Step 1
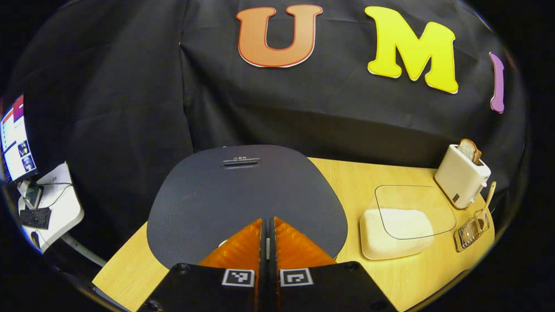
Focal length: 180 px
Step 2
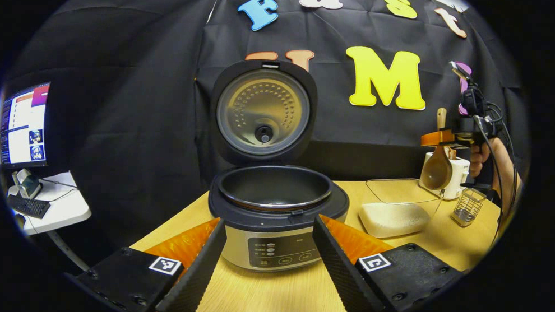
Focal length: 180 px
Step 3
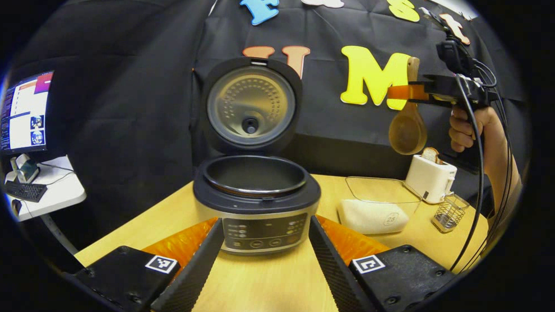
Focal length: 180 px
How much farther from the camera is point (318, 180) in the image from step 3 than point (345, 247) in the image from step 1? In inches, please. 14.4 in
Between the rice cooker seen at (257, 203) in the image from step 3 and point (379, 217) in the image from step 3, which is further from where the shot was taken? point (379, 217) in the image from step 3
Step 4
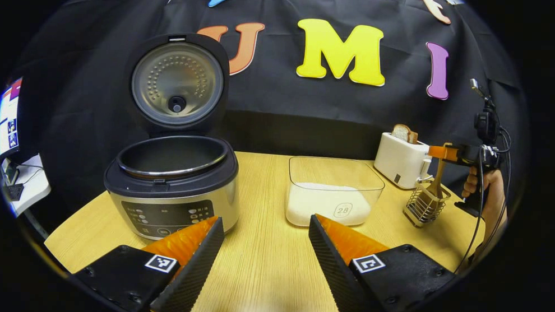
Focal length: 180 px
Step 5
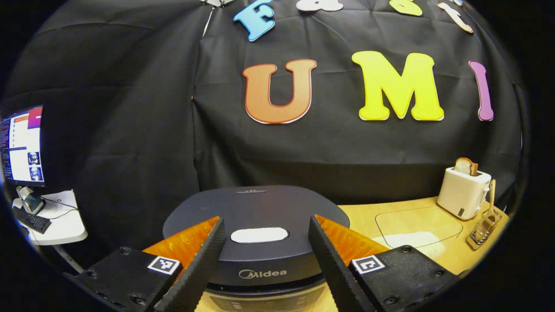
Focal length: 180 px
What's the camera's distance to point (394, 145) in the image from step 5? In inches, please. 19.4 in
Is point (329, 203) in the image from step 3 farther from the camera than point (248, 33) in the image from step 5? no
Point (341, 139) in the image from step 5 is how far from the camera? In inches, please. 21.7 in
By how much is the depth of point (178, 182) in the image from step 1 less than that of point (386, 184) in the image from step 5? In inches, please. 12.9 in
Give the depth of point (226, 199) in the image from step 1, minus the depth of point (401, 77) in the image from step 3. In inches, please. -12.6 in
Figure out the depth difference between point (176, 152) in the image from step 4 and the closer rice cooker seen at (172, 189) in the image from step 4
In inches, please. 5.6 in
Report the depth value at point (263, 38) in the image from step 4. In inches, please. 21.0 in
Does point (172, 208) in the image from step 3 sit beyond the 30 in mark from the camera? no
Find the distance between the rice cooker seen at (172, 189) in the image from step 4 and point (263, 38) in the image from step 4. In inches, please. 26.0 in
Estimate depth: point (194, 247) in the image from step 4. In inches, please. 3.5 in
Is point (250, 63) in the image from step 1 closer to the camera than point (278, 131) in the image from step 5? yes
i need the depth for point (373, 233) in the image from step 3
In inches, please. 12.3 in
